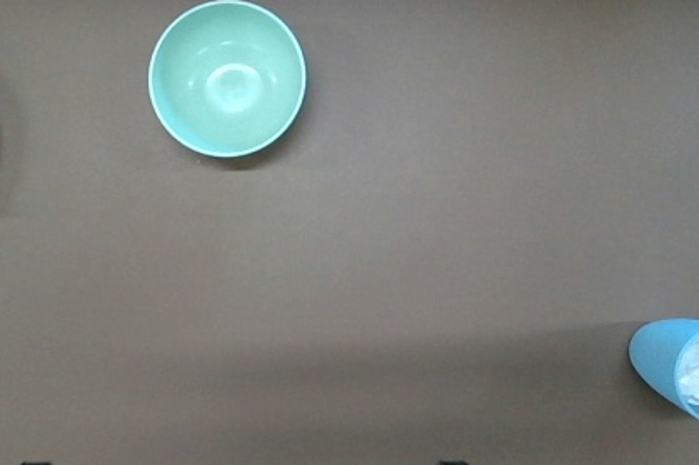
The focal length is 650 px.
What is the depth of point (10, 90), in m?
0.617
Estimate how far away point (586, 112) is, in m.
0.587
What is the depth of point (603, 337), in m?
0.587
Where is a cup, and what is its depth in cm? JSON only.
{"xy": [658, 345], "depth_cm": 53.2}
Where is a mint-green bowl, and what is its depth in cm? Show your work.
Pixel: (227, 75)
Opposite edges: (149, 79), (306, 79)
Size in the image = 306 − 149 = 157 px
True size ≈ 13.6 cm
Distance from the camera = focal length × true size / size in the image = 650 × 13.6 / 157 = 56.3 cm
